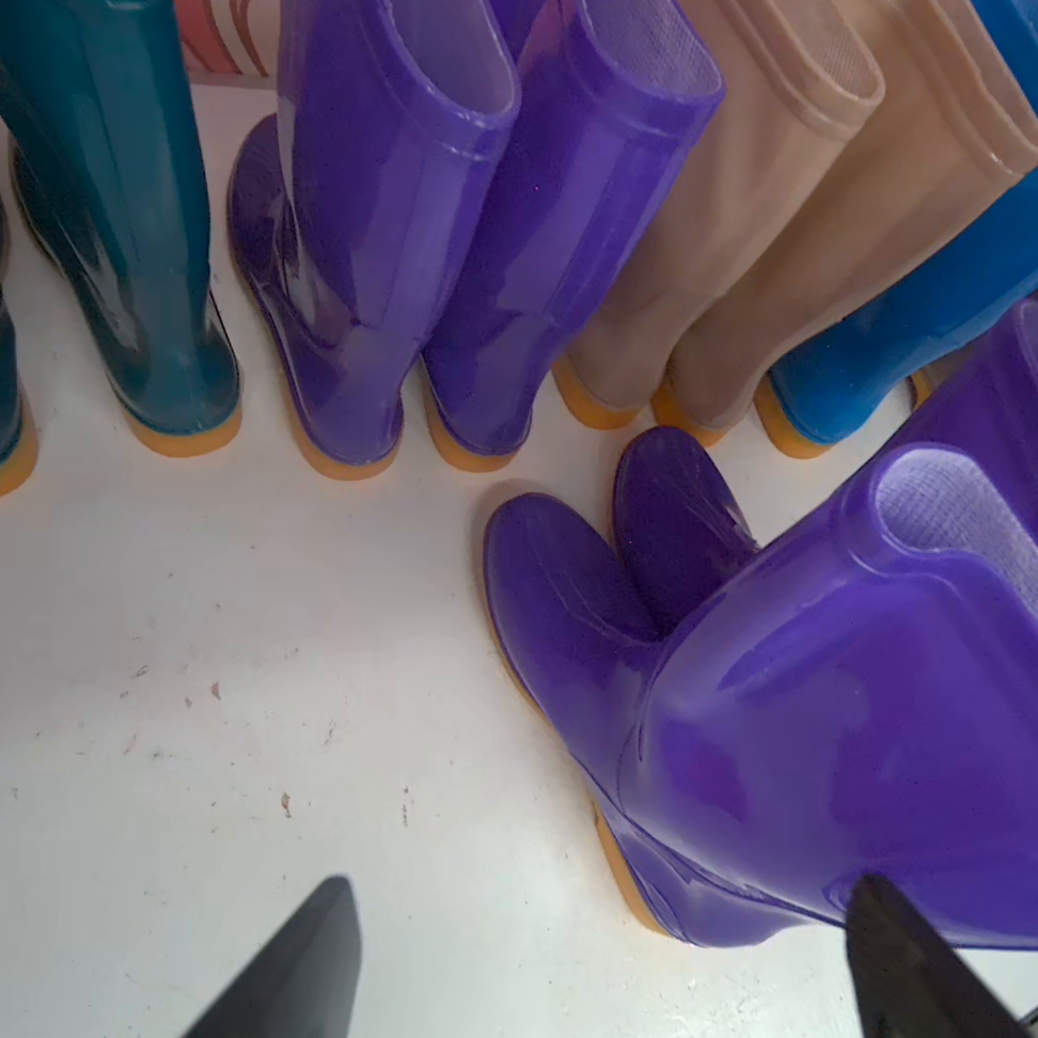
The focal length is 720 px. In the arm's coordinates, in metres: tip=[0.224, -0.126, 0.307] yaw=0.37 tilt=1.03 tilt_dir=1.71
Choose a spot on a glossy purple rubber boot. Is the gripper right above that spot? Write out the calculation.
Glossy purple rubber boot: at (623, 85)
Going straight down, the gripper lands at: (380, 938)
Offset right in the picture ≈ 0.015 m
Offset up in the picture ≈ 0.215 m
Picture right, in the arm's axes = (cos(yaw), sin(yaw)) = (cos(0.37), sin(0.37)) = (0.932, 0.362)
Picture up, in the arm's axes = (-sin(yaw), cos(yaw)) = (-0.362, 0.932)
Move = offset right × picture right + offset up × picture up = 0.015 × (0.932, 0.362) + 0.215 × (-0.362, 0.932) = (-0.064, 0.206) m
New position = tip + move = (0.224, -0.126) + (-0.064, 0.206) = (0.160, 0.080) m
Distance to move = √((-0.064)² + 0.206²) = 0.216 m
Lined up (within 0.02 m)? 0.216 ≥ 0.02, so no
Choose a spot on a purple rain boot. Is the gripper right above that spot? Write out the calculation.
Purple rain boot: at (359, 184)
Going straight down, the gripper lands at: (380, 938)
Offset right in the picture ≈ -0.057 m
Offset up in the picture ≈ 0.195 m
Picture right, in the arm's axes = (cos(yaw), sin(yaw)) = (cos(0.37), sin(0.37)) = (0.932, 0.362)
Picture up, in the arm's axes = (-sin(yaw), cos(yaw)) = (-0.362, 0.932)
Move = offset right × picture right + offset up × picture up = -0.057 × (0.932, 0.362) + 0.195 × (-0.362, 0.932) = (-0.124, 0.161) m
New position = tip + move = (0.224, -0.126) + (-0.124, 0.161) = (0.100, 0.035) m
Distance to move = √((-0.124)² + 0.161²) = 0.203 m
Lined up (within 0.02 m)? 0.203 ≥ 0.02, so no
